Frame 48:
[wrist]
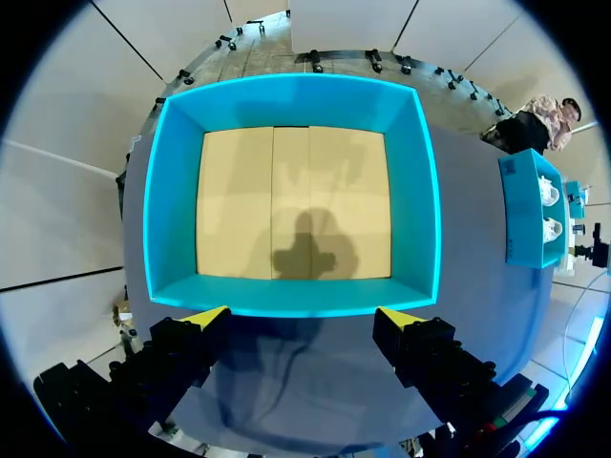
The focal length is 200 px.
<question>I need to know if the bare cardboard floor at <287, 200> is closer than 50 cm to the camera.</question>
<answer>Yes.</answer>
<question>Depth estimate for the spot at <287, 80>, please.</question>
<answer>I'd say 21.3 cm.</answer>
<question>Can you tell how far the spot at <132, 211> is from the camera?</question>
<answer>I'd say 34.0 cm.</answer>
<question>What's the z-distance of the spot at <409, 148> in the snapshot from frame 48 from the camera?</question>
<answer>That's 25.3 cm.</answer>
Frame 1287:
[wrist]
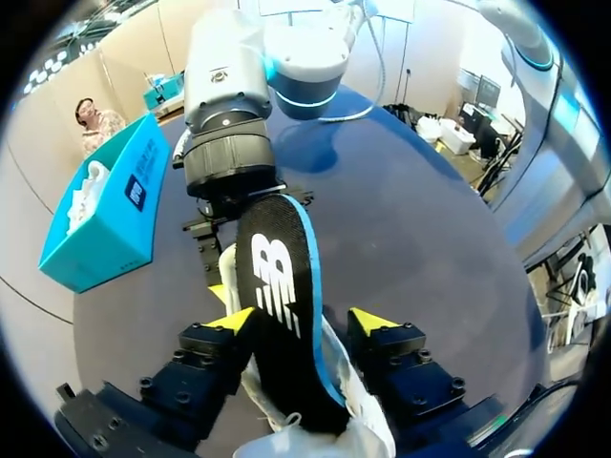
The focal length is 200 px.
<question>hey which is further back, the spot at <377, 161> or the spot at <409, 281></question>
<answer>The spot at <377, 161> is the more distant one.</answer>
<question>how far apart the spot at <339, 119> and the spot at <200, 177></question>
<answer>approx 45.2 cm</answer>
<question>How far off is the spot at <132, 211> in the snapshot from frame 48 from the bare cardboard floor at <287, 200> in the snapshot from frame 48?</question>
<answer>Approximately 36.9 cm.</answer>
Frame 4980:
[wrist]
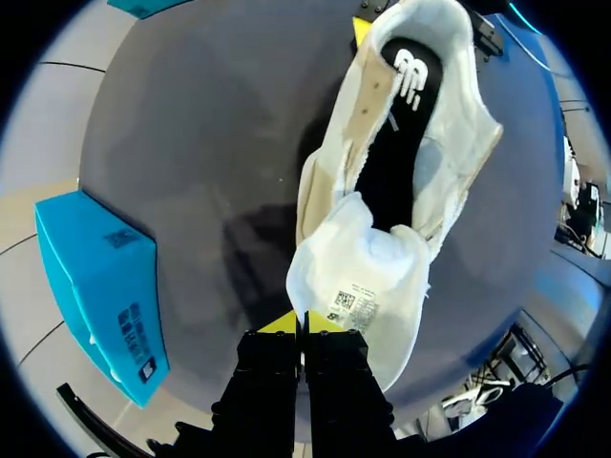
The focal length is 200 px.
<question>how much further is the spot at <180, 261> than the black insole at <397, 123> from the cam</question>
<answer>Roughly 9.0 cm farther from the camera.</answer>
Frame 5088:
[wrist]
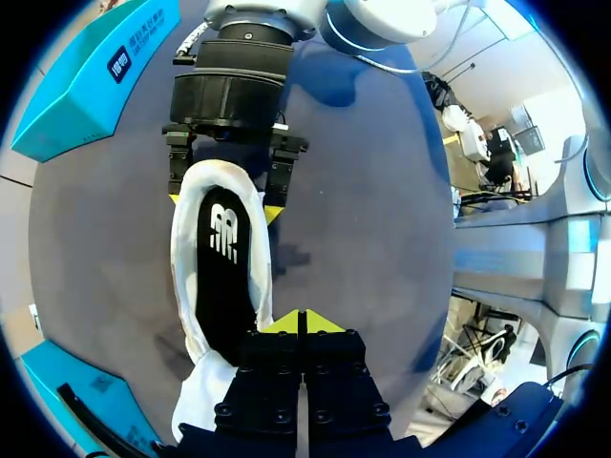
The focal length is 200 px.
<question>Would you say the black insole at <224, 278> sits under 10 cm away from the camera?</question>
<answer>No.</answer>
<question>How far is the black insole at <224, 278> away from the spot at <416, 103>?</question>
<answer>I'd say 49.7 cm.</answer>
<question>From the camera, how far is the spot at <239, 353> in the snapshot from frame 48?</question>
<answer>Looks like 34.2 cm.</answer>
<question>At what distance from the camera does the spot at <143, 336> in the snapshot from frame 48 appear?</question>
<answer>Looks like 34.2 cm.</answer>
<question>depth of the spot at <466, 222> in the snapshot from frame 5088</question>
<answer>59.7 cm.</answer>
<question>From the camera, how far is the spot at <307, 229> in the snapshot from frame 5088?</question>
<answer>Close to 25.8 cm.</answer>
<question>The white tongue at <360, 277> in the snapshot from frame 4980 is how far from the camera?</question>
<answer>10.5 cm or so.</answer>
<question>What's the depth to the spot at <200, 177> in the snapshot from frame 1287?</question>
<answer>That's 11.0 cm.</answer>
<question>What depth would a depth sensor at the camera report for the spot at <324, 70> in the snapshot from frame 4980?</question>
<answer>Approximately 15.1 cm.</answer>
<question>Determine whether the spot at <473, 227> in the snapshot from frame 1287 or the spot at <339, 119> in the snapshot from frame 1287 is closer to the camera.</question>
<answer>The spot at <473, 227> in the snapshot from frame 1287 is nearer the lens.</answer>
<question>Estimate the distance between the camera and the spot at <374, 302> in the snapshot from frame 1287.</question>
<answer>Looks like 22.6 cm.</answer>
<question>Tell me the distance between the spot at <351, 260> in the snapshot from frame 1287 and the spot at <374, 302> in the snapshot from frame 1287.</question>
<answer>About 6.3 cm.</answer>
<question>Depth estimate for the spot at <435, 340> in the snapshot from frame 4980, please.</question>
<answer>Approximately 22.0 cm.</answer>
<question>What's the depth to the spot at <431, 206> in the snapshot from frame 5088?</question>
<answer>Roughly 32.1 cm from the viewpoint.</answer>
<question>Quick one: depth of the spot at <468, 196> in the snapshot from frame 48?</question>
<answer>Approximately 34.6 cm.</answer>
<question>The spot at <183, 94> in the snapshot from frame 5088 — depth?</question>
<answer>Roughly 9.2 cm from the viewpoint.</answer>
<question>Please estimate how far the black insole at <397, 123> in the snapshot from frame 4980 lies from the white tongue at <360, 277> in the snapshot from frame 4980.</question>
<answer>Around 12.6 cm.</answer>
